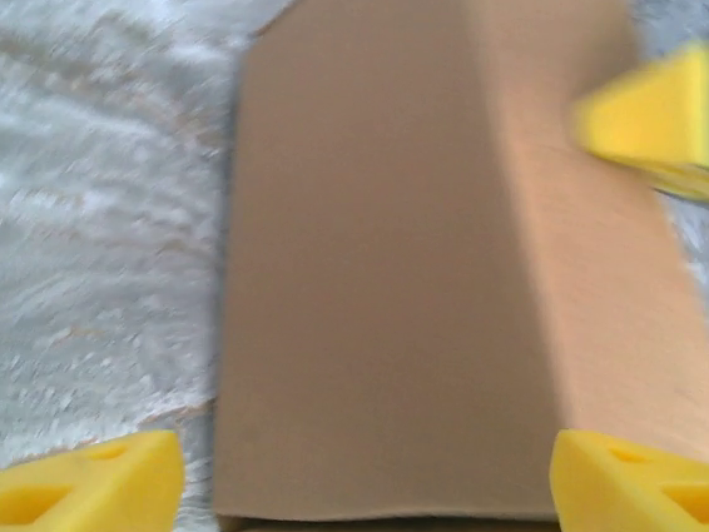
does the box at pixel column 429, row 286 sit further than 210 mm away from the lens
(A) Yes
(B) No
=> B
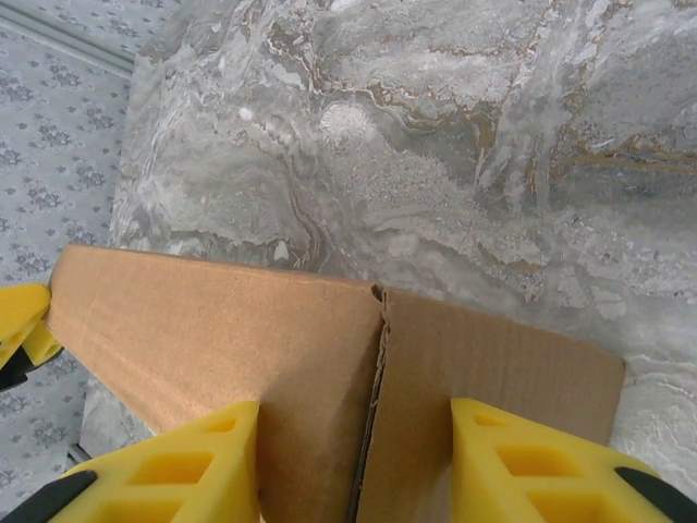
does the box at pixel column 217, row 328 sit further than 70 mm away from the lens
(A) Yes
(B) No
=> A
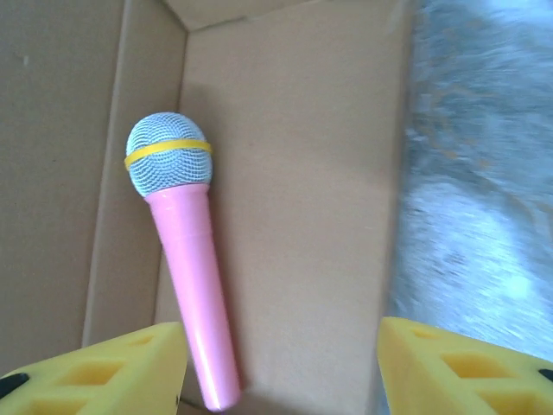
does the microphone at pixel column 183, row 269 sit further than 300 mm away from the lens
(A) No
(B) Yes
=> A
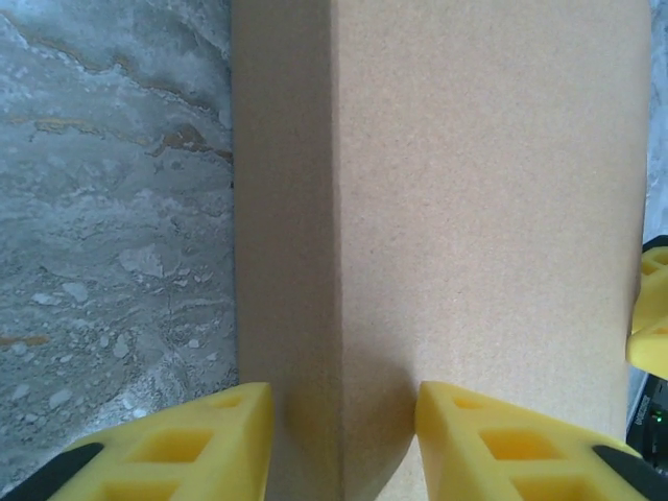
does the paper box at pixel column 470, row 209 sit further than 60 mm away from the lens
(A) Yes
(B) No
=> A
